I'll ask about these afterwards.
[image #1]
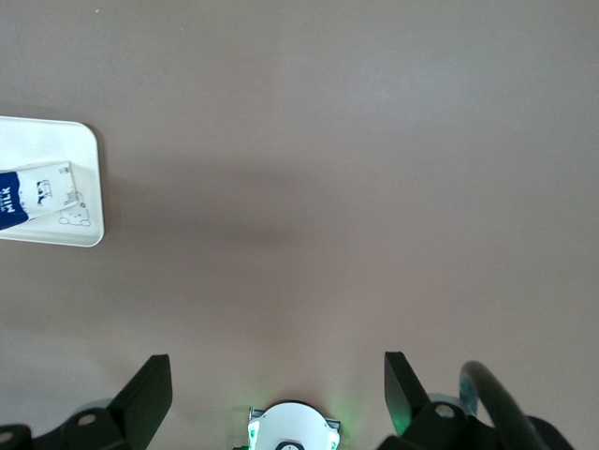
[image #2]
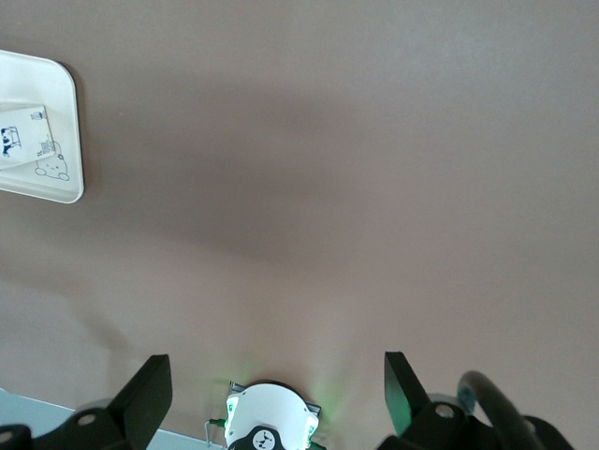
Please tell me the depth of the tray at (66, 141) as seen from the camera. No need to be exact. 558 mm
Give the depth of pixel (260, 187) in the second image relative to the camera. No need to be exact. 545 mm
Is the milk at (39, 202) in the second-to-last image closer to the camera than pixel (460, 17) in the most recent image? no
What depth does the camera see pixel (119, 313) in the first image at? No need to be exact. 702 mm
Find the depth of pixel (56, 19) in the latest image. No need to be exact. 491 mm
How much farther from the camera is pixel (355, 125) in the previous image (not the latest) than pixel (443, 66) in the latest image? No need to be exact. 123 mm
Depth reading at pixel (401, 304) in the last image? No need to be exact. 591 mm
